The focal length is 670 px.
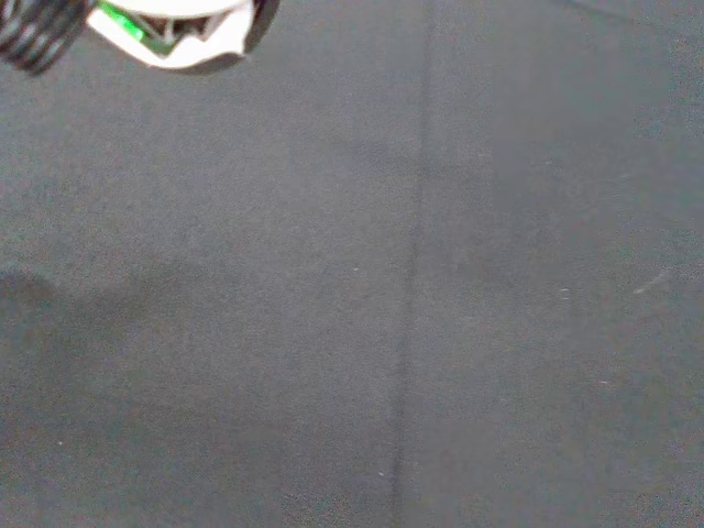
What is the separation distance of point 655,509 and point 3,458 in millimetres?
252

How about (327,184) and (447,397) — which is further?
(327,184)

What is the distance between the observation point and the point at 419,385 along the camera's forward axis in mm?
288

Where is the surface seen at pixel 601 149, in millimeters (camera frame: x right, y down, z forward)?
(149, -70, 409)

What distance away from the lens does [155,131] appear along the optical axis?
1.098ft

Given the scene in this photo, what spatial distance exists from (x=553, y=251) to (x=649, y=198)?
85 millimetres

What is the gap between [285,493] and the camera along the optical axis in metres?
0.249

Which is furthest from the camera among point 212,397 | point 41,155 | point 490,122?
point 490,122

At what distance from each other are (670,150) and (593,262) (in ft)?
0.406

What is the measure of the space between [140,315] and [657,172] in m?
0.310

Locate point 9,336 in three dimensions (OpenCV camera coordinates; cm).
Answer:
(-13.2, 2.7, 25.9)

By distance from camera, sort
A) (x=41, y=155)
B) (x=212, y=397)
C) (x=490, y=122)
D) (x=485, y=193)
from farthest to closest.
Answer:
(x=490, y=122), (x=485, y=193), (x=41, y=155), (x=212, y=397)

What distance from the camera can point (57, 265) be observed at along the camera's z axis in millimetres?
280

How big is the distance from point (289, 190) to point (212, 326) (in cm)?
8.6

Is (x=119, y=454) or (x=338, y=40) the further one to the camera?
(x=338, y=40)

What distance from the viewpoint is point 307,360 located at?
28.2cm

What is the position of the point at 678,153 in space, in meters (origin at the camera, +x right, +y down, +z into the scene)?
(0.202, -0.070, 0.424)

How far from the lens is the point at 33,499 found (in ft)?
0.750

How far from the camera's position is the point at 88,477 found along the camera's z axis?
0.777 ft

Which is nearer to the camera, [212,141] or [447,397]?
[447,397]

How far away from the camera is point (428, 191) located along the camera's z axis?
13.97 inches

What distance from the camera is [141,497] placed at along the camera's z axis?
0.778ft

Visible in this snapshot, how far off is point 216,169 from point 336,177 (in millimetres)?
60
